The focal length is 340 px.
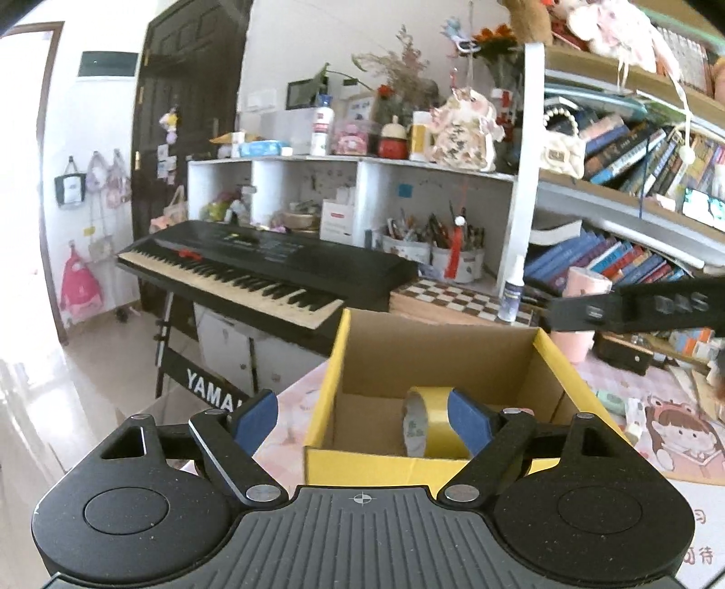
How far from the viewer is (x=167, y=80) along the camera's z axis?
4.557 feet

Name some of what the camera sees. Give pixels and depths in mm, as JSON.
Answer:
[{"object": "black keyboard", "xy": [268, 267], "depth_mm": 759}, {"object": "cardboard box", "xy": [435, 349], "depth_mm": 381}]

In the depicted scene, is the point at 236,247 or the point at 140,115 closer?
the point at 236,247

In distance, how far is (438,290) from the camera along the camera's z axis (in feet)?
2.231

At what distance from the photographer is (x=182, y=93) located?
4.441 feet

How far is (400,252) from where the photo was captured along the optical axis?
35.25 inches

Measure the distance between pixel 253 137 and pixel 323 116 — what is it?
1.474 ft

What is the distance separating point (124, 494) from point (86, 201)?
7.865 ft

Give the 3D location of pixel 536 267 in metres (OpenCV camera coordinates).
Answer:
(0.389, -0.102, 0.695)

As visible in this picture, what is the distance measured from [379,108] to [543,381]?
0.866m

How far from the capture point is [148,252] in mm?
895

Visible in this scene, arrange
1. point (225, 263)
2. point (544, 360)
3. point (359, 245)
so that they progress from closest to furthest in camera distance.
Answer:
point (544, 360) < point (225, 263) < point (359, 245)

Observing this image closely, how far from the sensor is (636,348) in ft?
1.608

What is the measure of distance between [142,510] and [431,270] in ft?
2.799

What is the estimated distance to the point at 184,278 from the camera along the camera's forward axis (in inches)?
28.90

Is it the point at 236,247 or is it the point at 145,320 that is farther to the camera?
the point at 145,320

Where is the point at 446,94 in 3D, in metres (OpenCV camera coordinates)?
(0.221, -0.594, 0.764)

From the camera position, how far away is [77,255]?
158.2 cm
